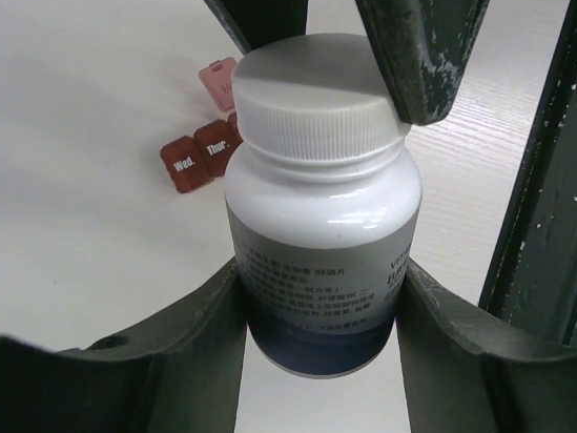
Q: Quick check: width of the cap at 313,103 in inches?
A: ~1.2 in
